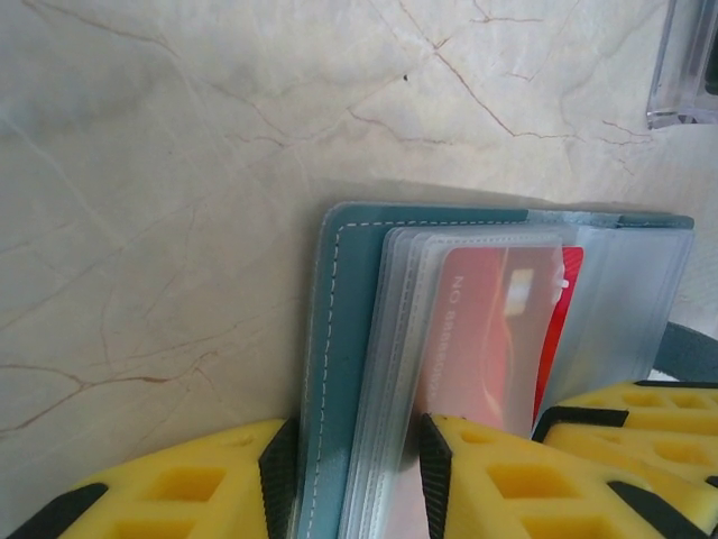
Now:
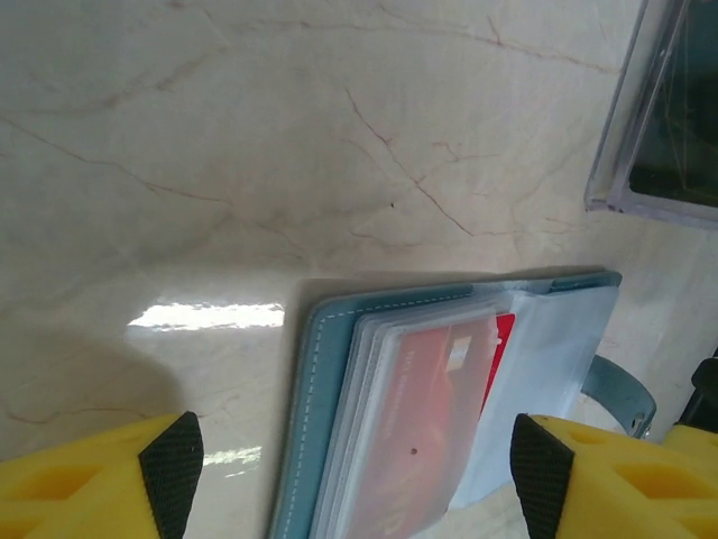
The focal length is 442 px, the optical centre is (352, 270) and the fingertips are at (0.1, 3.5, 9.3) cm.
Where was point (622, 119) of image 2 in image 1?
out of view
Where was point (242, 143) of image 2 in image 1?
out of view
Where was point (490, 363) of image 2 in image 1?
[556, 313]
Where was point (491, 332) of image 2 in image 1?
[557, 269]
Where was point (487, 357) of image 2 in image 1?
[552, 304]
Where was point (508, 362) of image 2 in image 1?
[578, 312]
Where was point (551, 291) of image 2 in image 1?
[619, 227]
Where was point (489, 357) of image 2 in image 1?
[554, 305]
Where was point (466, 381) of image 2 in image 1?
[527, 334]
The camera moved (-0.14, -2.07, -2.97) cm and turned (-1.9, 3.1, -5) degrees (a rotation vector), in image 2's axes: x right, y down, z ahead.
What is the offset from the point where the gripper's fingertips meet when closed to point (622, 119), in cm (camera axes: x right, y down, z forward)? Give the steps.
Match in image 1: out of view, so can't triangulate
Depth by eye: about 15.0 cm
Right of the camera: about 9.3 cm
Down from the camera: about -5.2 cm
Offset = (right, down, depth) - fingertips = (9.3, -5.2, 15.0) - (0.1, 3.5, 9.3) = (9.2, -8.7, 5.7) cm
Would the fingertips close on that exact spot? no
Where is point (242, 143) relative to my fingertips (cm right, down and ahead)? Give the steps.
Match in image 1: out of view, so can't triangulate
Depth by eye: about 8.2 cm
Right of the camera = (x - centre x) * depth / focal length = (242 - 352) * 8.2 / 442 = -2.0 cm
Down from the camera = (y - centre y) * depth / focal length = (143 - 270) * 8.2 / 442 = -2.4 cm
Offset = (right, down, depth) - fingertips = (-2.0, -2.4, 8.2) - (0.1, 3.5, 9.3) = (-2.1, -5.9, -1.1) cm
Would the fingertips close on that exact spot? no
